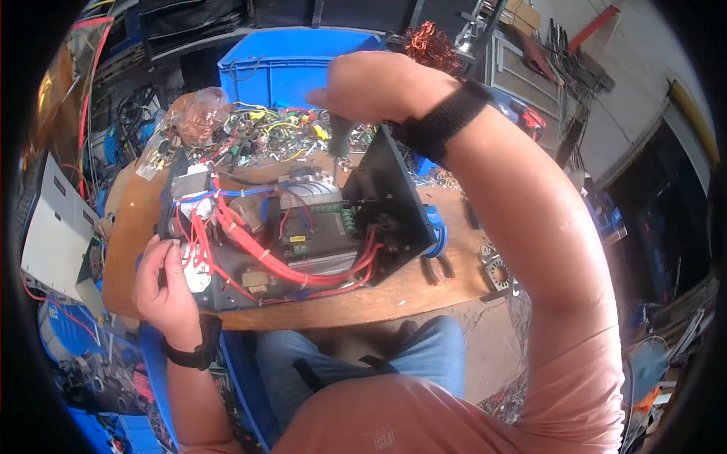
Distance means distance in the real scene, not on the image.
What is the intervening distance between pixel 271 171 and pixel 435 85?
44.9 centimetres

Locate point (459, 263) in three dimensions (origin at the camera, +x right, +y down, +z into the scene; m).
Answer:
(0.197, 0.093, 0.489)

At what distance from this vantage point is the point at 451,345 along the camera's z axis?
1.789 ft

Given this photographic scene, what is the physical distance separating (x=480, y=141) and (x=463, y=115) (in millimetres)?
20

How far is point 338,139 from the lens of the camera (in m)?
0.266

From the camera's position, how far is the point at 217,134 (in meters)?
0.481

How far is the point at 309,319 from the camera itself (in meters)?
0.369

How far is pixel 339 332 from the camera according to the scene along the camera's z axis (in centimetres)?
104.3

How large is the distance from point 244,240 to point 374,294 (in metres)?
0.261

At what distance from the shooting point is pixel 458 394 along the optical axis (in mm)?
427

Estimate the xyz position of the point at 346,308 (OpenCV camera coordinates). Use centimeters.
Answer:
(-4.2, 15.2, 39.0)

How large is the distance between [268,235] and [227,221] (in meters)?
0.128

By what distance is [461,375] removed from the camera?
1.607 feet

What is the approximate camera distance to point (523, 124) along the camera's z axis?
0.761 m

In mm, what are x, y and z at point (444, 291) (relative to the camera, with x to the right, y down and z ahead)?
(153, 143, 452)

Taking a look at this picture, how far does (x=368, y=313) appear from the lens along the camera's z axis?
39.6 centimetres
